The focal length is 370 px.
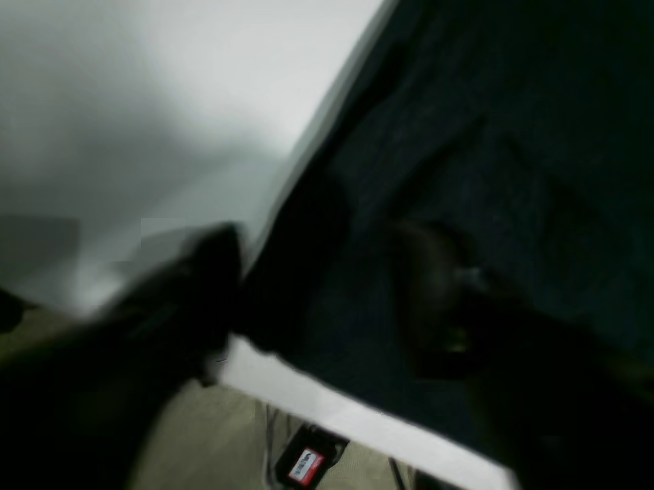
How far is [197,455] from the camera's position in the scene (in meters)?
0.898

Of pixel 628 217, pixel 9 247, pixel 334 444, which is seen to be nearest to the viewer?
pixel 9 247

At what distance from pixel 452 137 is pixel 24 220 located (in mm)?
158

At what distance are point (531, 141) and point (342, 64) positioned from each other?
0.293 feet

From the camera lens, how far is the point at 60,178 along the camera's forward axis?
12.5 centimetres

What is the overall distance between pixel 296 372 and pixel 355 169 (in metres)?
0.086

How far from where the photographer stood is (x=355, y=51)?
13.6 centimetres

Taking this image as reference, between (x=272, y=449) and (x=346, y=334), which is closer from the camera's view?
(x=346, y=334)

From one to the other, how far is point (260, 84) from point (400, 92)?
0.173 feet

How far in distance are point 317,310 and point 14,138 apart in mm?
121

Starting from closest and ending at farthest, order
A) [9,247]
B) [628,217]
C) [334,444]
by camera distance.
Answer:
[9,247] → [628,217] → [334,444]

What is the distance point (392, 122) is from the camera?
5.66 inches

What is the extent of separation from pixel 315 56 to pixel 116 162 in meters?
0.080

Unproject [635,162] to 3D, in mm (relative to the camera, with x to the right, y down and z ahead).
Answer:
(146, -39, 175)

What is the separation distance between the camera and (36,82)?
0.118 metres

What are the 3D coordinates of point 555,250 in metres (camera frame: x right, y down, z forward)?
(0.093, 0.002, 0.152)

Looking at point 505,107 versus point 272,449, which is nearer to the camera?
point 505,107

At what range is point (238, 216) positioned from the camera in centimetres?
13.8

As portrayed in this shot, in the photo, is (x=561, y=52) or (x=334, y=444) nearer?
(x=561, y=52)

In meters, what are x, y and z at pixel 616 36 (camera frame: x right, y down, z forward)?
(0.127, -0.091, 0.162)

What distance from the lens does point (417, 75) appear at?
0.143 meters

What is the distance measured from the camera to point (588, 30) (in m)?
0.159

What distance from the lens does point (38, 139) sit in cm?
12.2
